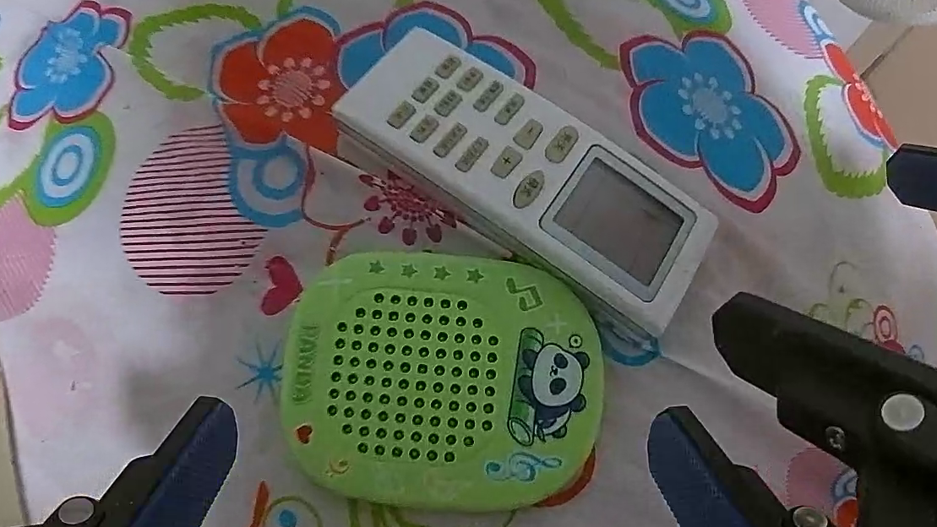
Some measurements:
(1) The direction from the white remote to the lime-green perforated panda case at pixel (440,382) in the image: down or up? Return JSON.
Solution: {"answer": "down"}
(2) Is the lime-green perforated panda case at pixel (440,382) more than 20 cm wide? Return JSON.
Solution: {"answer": false}
